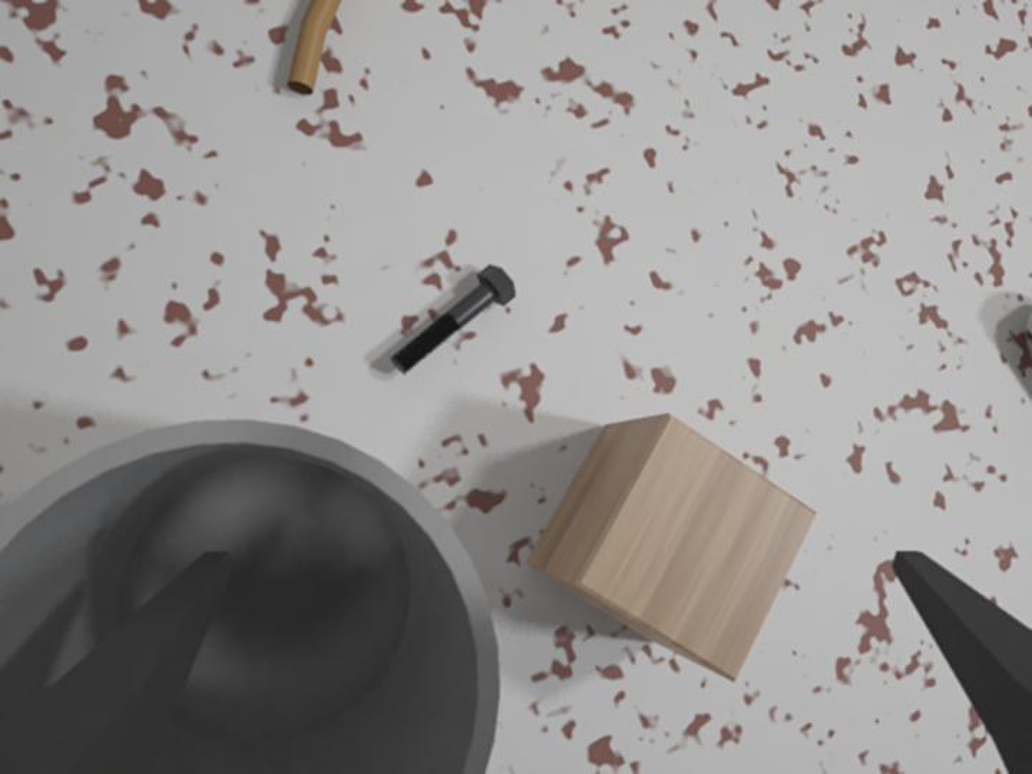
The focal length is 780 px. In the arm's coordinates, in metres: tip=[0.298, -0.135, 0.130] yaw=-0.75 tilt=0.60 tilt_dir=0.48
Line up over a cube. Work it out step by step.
Cube: at (674, 539)
Going straight down, the gripper lands at: (475, 528)
Error right in the image ≈ 0.035 m
Error up in the image ≈ -0.001 m
Image right, in the arm's axes = (cos(yaw), sin(yaw)) = (cos(-0.75), sin(-0.75)) = (0.732, -0.682)
Image up, in the arm's axes = (-sin(yaw), cos(yaw)) = (0.682, 0.732)
Move = error right · image right + error up · image up = 0.035 · (0.732, -0.682) + (-0.001) · (0.682, 0.732) = (0.025, -0.025) m
Goal = tip + move = (0.298, -0.135) + (0.025, -0.025) = (0.323, -0.160) m
Length of the move = √(0.025² + (-0.025)²) = 0.035 m
Lined up already (within 0.02 m)? 0.035 ≥ 0.02, so no
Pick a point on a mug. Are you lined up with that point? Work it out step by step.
Mug: at (290, 612)
Going straight down, the gripper lands at: (475, 528)
Error right in the image ≈ -0.045 m
Error up in the image ≈ -0.018 m
Image right, in the arm's axes = (cos(yaw), sin(yaw)) = (cos(-0.75), sin(-0.75)) = (0.732, -0.682)
Image up, in the arm's axes = (-sin(yaw), cos(yaw)) = (0.682, 0.732)
Move = error right · image right + error up · image up = -0.045 · (0.732, -0.682) + (-0.018) · (0.682, 0.732) = (-0.045, 0.018) m
Goal = tip + move = (0.298, -0.135) + (-0.045, 0.018) = (0.253, -0.117) m
Length of the move = √((-0.045)² + 0.018²) = 0.048 m
Lined up (within 0.02 m)? 0.048 ≥ 0.02, so no
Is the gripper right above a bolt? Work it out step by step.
Bolt: at (457, 317)
Going straight down, the gripper lands at: (475, 528)
Error right in the image ≈ -0.007 m
Error up in the image ≈ 0.051 m
Image right, in the arm's axes = (cos(yaw), sin(yaw)) = (cos(-0.75), sin(-0.75)) = (0.732, -0.682)
Image up, in the arm's axes = (-sin(yaw), cos(yaw)) = (0.682, 0.732)
Move = error right · image right + error up · image up = -0.007 · (0.732, -0.682) + 0.051 · (0.682, 0.732) = (0.030, 0.042) m
Goal = tip + move = (0.298, -0.135) + (0.030, 0.042) = (0.328, -0.093) m
Length of the move = √(0.030² + 0.042²) = 0.052 m
Lined up (within 0.02 m)? 0.052 ≥ 0.02, so no
